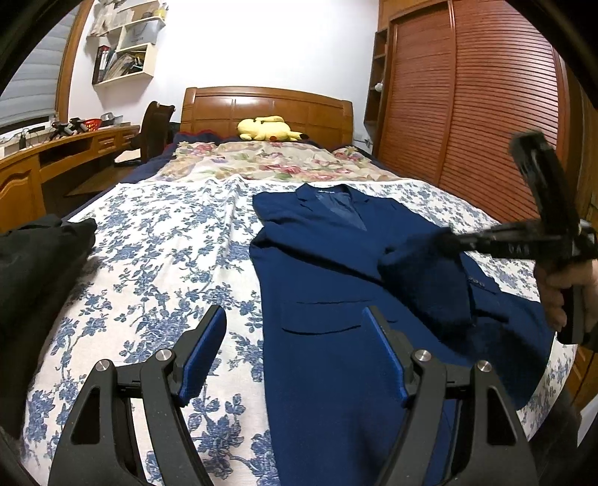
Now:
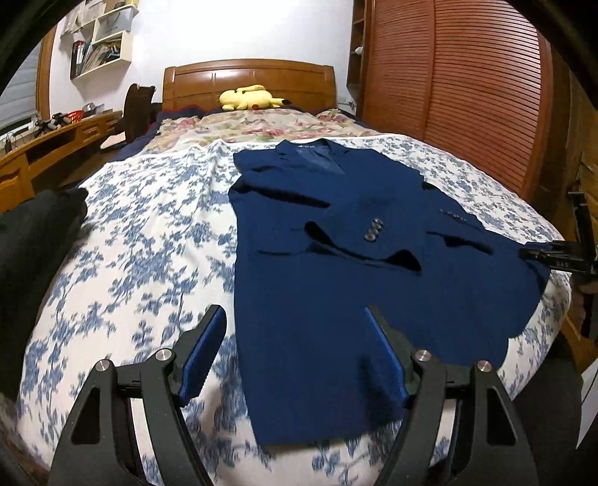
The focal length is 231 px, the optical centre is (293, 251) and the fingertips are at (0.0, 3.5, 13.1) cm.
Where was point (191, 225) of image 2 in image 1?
[210, 285]
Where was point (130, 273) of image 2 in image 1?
[144, 338]
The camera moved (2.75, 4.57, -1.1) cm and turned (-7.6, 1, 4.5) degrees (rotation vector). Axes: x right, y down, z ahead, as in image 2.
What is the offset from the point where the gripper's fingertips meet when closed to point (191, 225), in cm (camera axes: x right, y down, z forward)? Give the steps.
Match in image 1: (210, 285)
Lens distortion: too large to triangulate
Estimated depth ~ 26.9 cm
Right of the camera ~ -12.7 cm
Down from the camera ~ -3.2 cm
Offset = (right, down, depth) - fingertips = (-12.7, -3.2, 26.9) - (0.0, 3.5, 13.1) = (-12.7, -6.7, 13.8) cm
Between the fingers? no
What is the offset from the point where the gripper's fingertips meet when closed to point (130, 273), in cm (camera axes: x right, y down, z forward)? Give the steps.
Match in image 1: (144, 338)
Lens distortion: too large to triangulate
Estimated depth ~ 19.4 cm
Right of the camera ~ -16.7 cm
Down from the camera ~ 2.3 cm
Offset = (right, down, depth) - fingertips = (-16.7, 2.3, 19.4) - (0.0, 3.5, 13.1) = (-16.7, -1.2, 6.3) cm
Between the fingers? no
